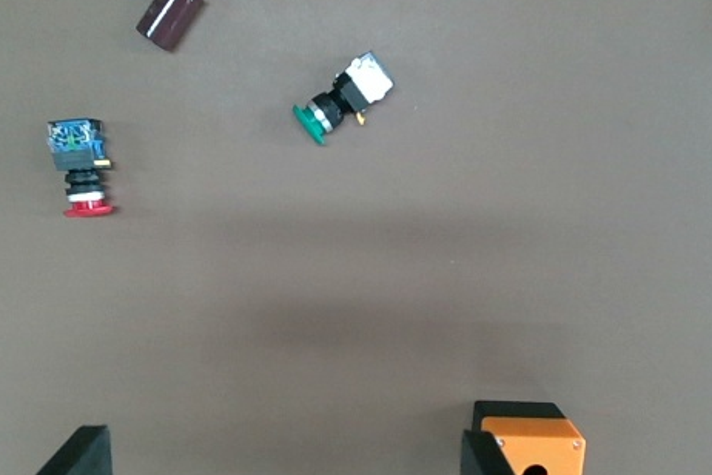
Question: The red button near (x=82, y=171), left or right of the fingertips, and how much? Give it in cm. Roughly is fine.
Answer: Roughly 19 centimeters left.

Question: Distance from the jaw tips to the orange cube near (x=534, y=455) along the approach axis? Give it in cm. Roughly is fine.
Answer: That'd be 31 centimeters.

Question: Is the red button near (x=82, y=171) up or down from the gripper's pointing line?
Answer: In the end effector's frame, pointing straight at the red button near (x=82, y=171) requires the gripper to move up.

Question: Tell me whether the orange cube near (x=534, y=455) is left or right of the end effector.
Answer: For the orange cube near (x=534, y=455), it's right.

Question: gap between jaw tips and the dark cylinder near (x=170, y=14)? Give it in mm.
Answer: That's about 388 millimeters.

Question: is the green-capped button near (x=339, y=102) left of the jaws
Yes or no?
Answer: No.

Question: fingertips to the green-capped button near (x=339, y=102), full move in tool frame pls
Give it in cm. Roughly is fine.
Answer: The gripper should go 2 centimeters right, 12 centimeters up and 33 centimeters forward.

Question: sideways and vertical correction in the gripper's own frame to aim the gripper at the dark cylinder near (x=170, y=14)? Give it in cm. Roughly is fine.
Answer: In the gripper frame, pointing the fingers straight at the dark cylinder near (x=170, y=14) calls for a shift of 11 centimeters left and 19 centimeters up.

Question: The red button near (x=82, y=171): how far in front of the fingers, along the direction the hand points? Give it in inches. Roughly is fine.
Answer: That'd be 13 inches.

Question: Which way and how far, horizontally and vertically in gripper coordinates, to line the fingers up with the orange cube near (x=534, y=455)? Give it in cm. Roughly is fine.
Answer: To line the gripper up with the orange cube near (x=534, y=455) in its own frame, it should move 18 centimeters right and 17 centimeters down.

